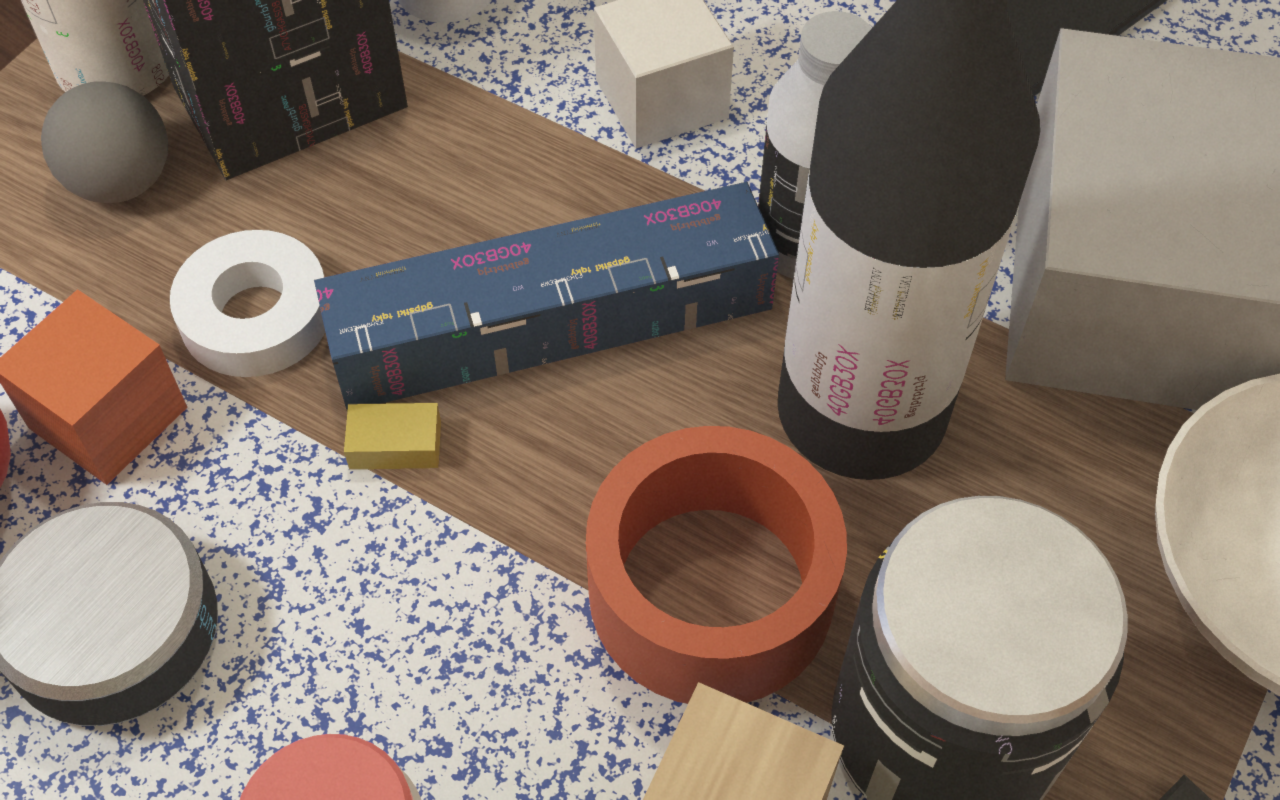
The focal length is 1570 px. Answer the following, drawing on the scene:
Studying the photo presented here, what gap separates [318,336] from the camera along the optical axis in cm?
71.1

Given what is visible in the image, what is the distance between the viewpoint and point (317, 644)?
24.95 inches

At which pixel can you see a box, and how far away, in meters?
(547,294), 0.675 meters

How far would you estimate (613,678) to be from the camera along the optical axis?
62.6cm

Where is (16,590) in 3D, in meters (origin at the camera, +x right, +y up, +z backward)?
(-0.242, -0.074, -0.608)

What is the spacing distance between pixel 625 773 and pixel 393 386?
0.199 meters

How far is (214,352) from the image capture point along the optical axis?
68.9cm

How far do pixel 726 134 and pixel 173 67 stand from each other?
270 millimetres

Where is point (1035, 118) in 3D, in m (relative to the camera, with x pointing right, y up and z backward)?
(0.134, 0.095, -0.529)

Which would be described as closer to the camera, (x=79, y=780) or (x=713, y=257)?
(x=79, y=780)

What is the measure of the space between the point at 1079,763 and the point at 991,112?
26.2 cm

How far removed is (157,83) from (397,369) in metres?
0.230

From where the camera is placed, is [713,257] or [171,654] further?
[713,257]

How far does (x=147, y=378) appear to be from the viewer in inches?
25.92

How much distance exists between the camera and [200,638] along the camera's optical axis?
615 millimetres

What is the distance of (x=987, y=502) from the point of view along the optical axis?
1.759 ft

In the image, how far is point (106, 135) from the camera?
71.3 cm

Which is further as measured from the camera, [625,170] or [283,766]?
[625,170]
